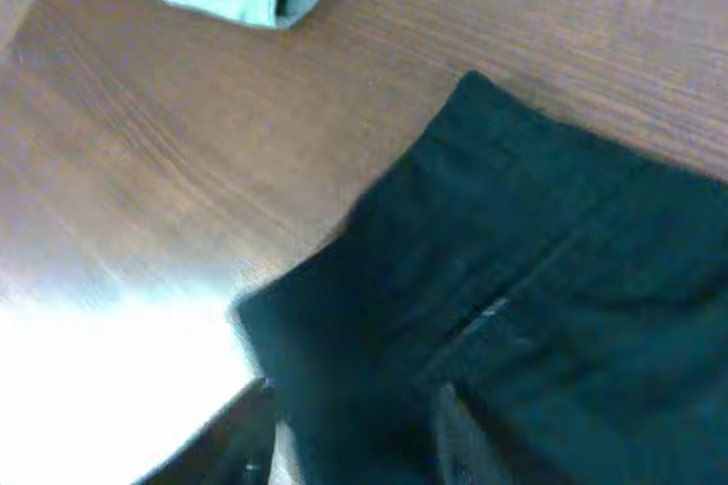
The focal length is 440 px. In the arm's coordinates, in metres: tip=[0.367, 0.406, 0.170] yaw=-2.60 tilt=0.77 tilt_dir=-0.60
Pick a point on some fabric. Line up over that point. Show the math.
Fabric: pixel (550, 274)
Going straight down, the gripper lands at: (471, 374)
Error right in the picture ≈ 0.048 m
Error up in the picture ≈ 0.056 m
Picture right, in the arm's axes = (cos(yaw), sin(yaw)) = (cos(-2.60), sin(-2.60)) = (-0.857, -0.516)
Picture up, in the arm's axes = (-sin(yaw), cos(yaw)) = (0.516, -0.857)
Move = error right × picture right + error up × picture up = 0.048 × (-0.857, -0.516) + 0.056 × (0.516, -0.857) = (-0.012, -0.073) m
Goal = tip + move = (0.367, 0.406) + (-0.012, -0.073) = (0.355, 0.333) m
Length of the move = √((-0.012)² + (-0.073)²) = 0.074 m
Lined up already (within 0.02 m)? 0.074 ≥ 0.02, so no
